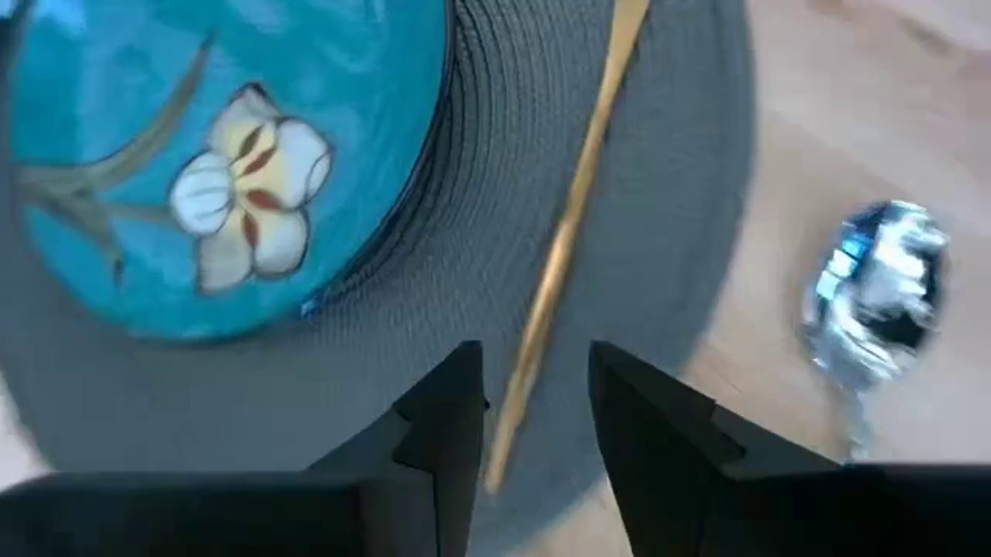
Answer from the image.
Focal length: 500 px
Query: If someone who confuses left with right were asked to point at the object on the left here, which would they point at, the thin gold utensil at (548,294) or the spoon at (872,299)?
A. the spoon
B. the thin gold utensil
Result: A
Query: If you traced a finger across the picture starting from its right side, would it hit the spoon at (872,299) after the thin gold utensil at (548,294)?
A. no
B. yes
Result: A
